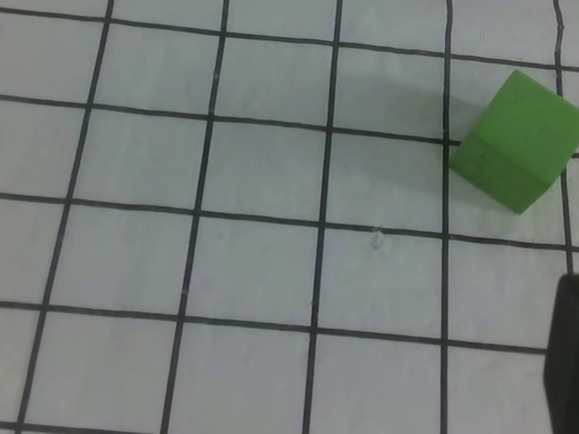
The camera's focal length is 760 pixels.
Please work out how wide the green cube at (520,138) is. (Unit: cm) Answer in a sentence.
To fit around the green cube at (520,138), the fingers should spread 3.5 cm.

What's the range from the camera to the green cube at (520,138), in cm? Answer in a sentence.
The camera sees the green cube at (520,138) at a depth of 27.5 cm.

